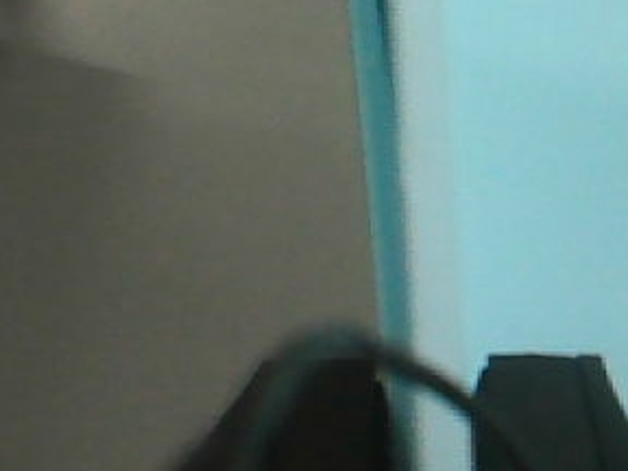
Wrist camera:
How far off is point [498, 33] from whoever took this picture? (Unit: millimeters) 225 mm
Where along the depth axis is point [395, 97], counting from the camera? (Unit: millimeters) 125 mm
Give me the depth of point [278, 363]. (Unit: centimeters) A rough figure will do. 10 cm
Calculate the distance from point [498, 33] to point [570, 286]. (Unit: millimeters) 56 mm
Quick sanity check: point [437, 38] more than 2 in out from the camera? Yes
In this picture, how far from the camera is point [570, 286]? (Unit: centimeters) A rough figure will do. 22 cm
